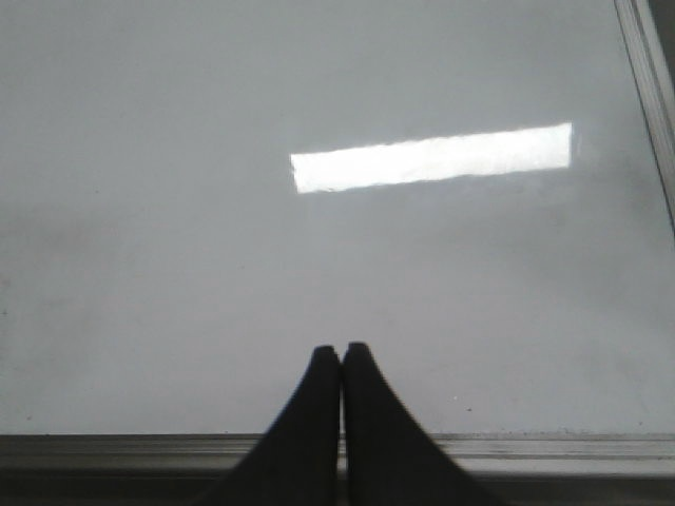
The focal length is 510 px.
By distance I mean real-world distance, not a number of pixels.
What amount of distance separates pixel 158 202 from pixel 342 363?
0.837 ft

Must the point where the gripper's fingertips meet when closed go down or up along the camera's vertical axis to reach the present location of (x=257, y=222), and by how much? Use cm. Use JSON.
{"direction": "up", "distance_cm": 4.3}

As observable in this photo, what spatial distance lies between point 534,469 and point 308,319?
0.133m

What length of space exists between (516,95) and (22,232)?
32.2 centimetres

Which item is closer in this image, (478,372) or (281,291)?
(478,372)

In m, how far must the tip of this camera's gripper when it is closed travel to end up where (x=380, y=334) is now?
0.166

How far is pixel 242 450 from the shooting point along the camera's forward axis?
268 mm

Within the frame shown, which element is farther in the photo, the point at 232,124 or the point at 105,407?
the point at 232,124

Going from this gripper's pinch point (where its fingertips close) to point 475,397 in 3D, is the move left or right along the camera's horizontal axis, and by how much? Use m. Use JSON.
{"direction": "right", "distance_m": 0.067}

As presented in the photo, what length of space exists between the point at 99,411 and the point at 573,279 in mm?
267

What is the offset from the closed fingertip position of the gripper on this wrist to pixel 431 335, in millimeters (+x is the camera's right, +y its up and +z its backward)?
(48, -19, -160)

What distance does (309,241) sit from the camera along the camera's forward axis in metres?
0.304

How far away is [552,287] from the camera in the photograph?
27.7 cm

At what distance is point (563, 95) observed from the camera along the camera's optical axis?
314mm

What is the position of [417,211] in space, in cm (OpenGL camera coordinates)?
(4.4, 1.8, -30.2)

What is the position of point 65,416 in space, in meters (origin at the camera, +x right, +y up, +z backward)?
(-0.153, -0.097, -0.288)

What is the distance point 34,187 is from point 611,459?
36.9 cm

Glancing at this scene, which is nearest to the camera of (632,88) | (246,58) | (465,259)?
(465,259)

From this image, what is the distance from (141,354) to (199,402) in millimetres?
45

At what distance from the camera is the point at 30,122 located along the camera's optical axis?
1.180 ft

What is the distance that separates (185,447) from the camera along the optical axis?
27.2 cm

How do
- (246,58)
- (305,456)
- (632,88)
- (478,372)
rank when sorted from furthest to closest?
1. (246,58)
2. (632,88)
3. (478,372)
4. (305,456)

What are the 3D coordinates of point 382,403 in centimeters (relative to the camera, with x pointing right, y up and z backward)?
(0.7, -2.7, -8.6)

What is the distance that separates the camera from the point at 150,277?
30.9 cm

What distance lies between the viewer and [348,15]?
1.157 ft

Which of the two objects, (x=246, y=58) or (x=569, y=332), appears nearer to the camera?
(x=569, y=332)

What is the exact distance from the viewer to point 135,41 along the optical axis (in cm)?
37.0
